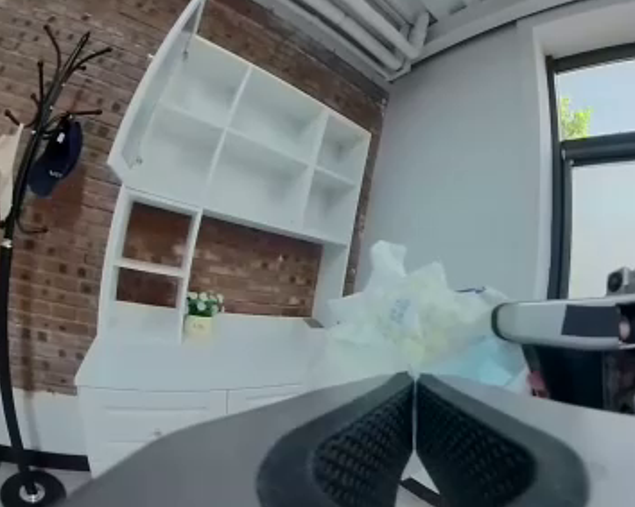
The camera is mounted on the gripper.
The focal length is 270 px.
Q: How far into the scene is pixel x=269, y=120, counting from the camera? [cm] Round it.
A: Maybe 141cm.
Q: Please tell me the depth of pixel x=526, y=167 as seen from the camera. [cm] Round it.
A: It's about 93cm away.
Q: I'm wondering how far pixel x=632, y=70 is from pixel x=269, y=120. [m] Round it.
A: Straight line: 2.08m.
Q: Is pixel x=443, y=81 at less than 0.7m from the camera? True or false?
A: False.
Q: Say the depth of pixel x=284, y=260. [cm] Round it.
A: Its depth is about 157cm.
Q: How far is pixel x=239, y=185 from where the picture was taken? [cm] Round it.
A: Maybe 136cm.
